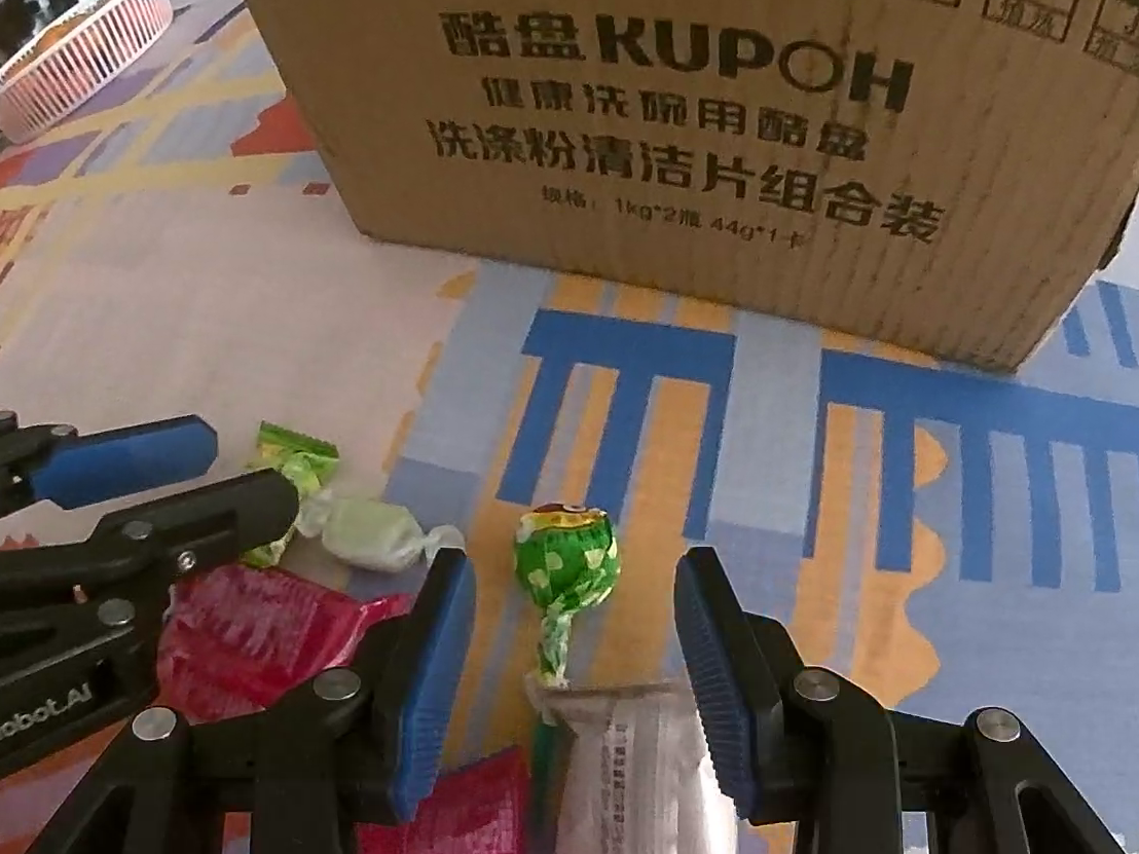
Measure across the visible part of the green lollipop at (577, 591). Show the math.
Actual size: about 1.8 cm
Endpoints: (532, 601), (616, 583)
Size in the image = sqrt((616 - 532)^2 + (601 - 583)^2) = 86 px
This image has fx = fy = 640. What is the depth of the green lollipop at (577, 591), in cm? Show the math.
Distance = focal length * actual size / size in the image = 640 * 1.8 / 86 = 13.4 cm
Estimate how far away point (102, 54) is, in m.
0.401
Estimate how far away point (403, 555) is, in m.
0.148
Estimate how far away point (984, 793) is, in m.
0.052
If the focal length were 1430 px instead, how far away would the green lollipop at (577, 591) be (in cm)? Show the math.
Distance = focal length * actual size / size in the image = 1430 * 1.8 / 86 = 29.9 cm
